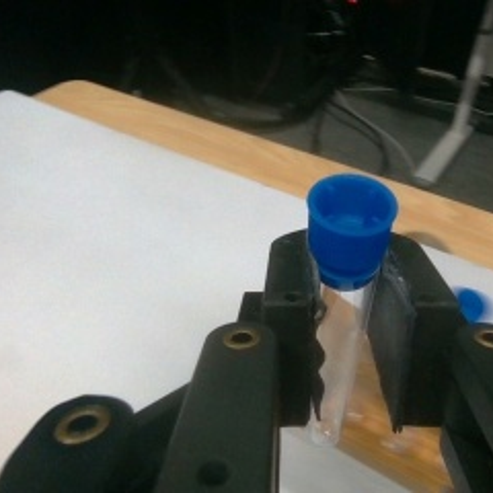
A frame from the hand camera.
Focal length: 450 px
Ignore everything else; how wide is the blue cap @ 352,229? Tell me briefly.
The blue cap @ 352,229 is roughly 13 mm across.
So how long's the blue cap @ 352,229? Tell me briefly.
Judging from the image, the blue cap @ 352,229 is about 20 mm long.
